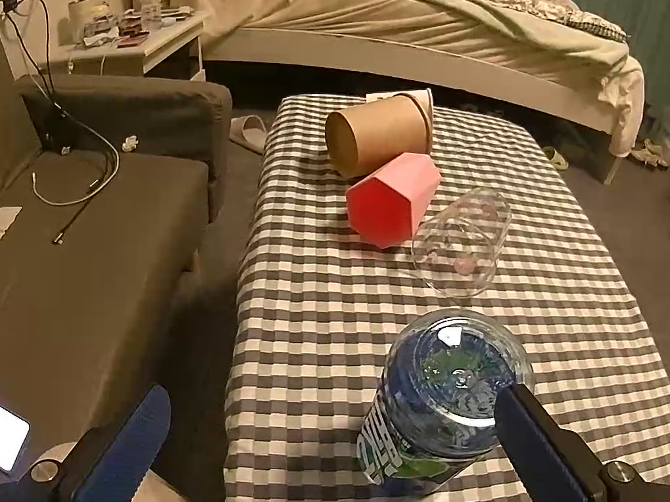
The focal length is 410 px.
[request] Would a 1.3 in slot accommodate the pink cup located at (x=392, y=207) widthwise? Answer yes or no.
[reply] No.
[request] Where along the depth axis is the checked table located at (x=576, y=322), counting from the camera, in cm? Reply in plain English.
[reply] The distance from the camera to the checked table located at (x=576, y=322) is 32.6 cm.
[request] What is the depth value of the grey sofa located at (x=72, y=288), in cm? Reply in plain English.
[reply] In camera coordinates, the grey sofa located at (x=72, y=288) has a depth of 54.1 cm.
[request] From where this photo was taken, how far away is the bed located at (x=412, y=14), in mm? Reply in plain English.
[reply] The depth of the bed located at (x=412, y=14) is 1196 mm.
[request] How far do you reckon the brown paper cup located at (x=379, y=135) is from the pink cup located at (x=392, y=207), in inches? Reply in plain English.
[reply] Straight-line distance, the brown paper cup located at (x=379, y=135) to the pink cup located at (x=392, y=207): 3.8 in.
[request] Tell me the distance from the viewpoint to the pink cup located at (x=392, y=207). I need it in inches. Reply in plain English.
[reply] The range from the camera to the pink cup located at (x=392, y=207) is 13.1 in.
